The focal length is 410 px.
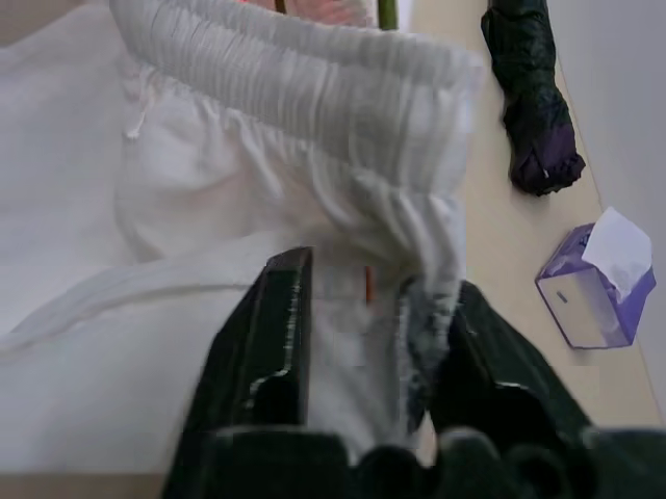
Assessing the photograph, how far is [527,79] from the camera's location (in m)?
0.441

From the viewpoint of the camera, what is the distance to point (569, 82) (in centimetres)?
55.5

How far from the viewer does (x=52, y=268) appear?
185mm

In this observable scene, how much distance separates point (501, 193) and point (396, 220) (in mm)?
394

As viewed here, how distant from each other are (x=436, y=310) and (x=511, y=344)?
0.013 metres

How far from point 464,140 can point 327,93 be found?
0.033 metres

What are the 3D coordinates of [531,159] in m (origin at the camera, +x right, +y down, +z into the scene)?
(0.210, -0.091, 0.421)

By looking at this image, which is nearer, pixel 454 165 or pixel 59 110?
pixel 454 165

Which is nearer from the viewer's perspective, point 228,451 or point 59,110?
point 228,451

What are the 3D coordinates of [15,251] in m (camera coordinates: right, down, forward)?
(-0.140, 0.002, 0.182)

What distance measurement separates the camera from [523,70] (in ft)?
1.455

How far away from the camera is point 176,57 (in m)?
0.120

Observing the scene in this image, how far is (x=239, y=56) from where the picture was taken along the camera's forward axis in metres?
0.106

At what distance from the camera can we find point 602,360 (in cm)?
46.2

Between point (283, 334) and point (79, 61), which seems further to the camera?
point (79, 61)

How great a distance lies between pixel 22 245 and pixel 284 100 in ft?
0.518

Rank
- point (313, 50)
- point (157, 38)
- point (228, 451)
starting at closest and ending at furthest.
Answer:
point (228, 451) < point (313, 50) < point (157, 38)

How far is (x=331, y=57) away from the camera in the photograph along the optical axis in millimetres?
87

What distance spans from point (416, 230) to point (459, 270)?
10mm

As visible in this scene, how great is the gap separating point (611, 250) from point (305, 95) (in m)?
0.426

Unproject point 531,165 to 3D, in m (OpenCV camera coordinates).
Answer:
(0.210, -0.084, 0.420)

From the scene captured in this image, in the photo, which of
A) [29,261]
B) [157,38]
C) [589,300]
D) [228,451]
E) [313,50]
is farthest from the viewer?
[589,300]

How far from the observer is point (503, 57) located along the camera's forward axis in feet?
1.505
